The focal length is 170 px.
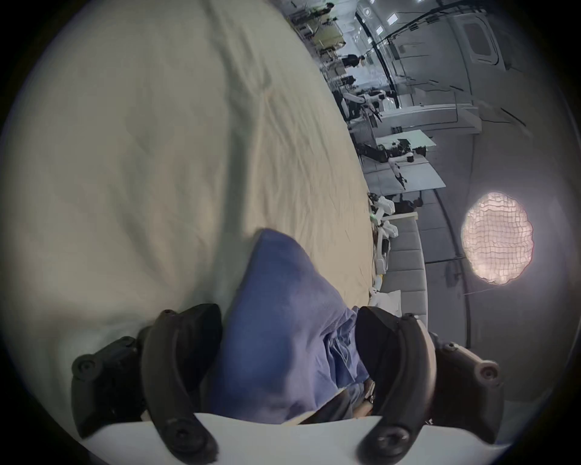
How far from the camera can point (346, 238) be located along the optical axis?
0.368 meters

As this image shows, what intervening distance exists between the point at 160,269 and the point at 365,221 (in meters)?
0.777

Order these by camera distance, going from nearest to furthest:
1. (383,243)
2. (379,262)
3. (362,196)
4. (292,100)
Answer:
1. (292,100)
2. (362,196)
3. (379,262)
4. (383,243)

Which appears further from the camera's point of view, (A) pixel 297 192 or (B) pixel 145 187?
(A) pixel 297 192

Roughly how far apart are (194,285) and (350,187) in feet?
1.683

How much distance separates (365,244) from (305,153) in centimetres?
52.6

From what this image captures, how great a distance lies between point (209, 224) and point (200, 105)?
8.4cm

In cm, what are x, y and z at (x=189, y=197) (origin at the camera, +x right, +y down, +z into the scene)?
(-5.5, -1.9, 8.1)

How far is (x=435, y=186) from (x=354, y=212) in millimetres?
2930

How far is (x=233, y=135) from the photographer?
0.370 feet

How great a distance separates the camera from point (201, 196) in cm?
8.8

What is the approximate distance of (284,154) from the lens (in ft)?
0.581

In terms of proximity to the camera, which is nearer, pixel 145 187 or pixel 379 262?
pixel 145 187

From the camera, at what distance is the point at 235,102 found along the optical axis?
115 millimetres

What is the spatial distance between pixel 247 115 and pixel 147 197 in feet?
0.376

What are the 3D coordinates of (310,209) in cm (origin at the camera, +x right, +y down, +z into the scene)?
(2.6, -3.0, 21.7)

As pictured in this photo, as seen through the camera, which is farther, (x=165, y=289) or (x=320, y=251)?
(x=320, y=251)

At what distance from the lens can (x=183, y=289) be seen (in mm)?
72

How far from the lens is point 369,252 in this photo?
30.23 inches

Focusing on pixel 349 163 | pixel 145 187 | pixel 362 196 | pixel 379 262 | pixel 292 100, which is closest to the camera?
pixel 145 187

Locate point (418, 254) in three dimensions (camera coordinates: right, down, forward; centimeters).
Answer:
(92.4, 15.5, 101.8)

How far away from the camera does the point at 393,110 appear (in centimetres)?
410.2

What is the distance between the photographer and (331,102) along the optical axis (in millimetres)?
551
